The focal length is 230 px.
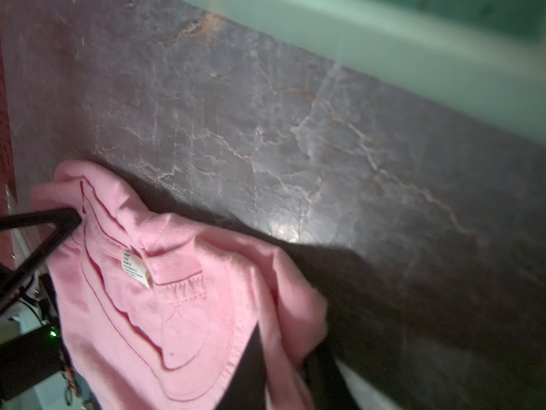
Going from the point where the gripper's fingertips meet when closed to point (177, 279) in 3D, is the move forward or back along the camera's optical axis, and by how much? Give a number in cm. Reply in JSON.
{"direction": "forward", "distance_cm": 3.4}

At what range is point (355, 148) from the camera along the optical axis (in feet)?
0.244

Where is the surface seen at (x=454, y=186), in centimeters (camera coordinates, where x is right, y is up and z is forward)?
(5.0, 0.5, 6.0)

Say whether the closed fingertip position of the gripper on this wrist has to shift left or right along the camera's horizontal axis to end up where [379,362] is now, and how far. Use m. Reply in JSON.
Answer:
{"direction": "right", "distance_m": 0.033}

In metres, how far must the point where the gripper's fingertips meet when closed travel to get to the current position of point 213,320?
0.041

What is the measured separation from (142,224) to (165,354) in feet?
0.252

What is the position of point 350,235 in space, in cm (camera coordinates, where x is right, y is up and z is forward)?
(2.8, -1.0, 8.0)

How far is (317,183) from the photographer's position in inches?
3.33

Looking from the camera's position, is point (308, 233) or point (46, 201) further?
point (46, 201)

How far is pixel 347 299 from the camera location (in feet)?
0.279

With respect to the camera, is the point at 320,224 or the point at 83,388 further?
the point at 83,388

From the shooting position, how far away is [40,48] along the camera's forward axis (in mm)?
233

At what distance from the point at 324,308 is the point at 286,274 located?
0.018 meters

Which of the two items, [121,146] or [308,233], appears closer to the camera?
[308,233]

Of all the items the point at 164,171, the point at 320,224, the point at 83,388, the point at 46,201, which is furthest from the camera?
the point at 83,388

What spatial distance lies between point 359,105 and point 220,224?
0.082 meters

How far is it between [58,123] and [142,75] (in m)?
0.168

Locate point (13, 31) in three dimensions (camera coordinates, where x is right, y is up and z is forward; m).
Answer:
(-0.299, 0.187, 0.276)

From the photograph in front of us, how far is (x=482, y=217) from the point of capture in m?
0.058

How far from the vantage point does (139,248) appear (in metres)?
0.148

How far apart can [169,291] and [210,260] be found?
0.043 metres

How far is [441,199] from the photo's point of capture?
0.205 feet

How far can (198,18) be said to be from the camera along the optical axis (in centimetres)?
10.5

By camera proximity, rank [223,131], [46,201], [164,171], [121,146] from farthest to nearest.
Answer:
[46,201]
[121,146]
[164,171]
[223,131]

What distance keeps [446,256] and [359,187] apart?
31 millimetres

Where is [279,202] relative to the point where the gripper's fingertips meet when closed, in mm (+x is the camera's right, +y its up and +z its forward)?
(-2, 50, 0)

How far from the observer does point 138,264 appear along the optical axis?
154 mm
